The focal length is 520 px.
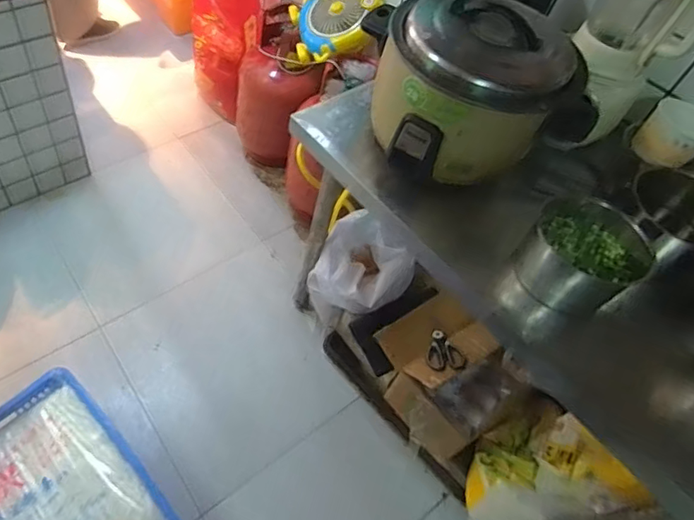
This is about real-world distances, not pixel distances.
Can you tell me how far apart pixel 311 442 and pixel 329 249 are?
0.52 m

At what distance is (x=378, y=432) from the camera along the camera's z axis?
1.50 metres

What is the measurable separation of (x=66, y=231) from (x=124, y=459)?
34.18 inches

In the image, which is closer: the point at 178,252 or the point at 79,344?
the point at 79,344

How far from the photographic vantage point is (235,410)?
1453mm

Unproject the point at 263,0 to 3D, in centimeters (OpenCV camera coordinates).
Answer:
(-30.2, -94.4, 178.2)

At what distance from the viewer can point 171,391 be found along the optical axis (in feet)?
4.78

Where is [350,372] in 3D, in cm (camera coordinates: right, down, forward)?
(0.0, 31.5, 156.2)

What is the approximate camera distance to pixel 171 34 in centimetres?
227.9

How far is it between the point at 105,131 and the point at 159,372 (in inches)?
40.30

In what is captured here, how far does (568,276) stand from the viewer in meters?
0.89

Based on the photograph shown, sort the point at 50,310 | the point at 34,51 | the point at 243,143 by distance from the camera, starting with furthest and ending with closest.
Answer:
the point at 243,143 > the point at 50,310 > the point at 34,51

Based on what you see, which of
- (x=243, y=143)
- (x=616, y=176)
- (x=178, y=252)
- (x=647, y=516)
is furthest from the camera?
(x=243, y=143)

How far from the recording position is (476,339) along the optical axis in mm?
1302

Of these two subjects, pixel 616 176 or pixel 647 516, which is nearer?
pixel 647 516

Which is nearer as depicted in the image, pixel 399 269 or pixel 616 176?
pixel 616 176

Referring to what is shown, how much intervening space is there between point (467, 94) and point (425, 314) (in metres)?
0.65

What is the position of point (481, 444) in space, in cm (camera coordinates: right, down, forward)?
(29.4, 41.2, 130.5)

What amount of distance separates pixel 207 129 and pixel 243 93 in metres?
0.30

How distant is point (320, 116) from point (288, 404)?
0.82 meters

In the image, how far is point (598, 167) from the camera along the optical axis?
1.16 m

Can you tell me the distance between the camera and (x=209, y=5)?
172.0 centimetres

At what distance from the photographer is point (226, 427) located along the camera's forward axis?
1.43 m
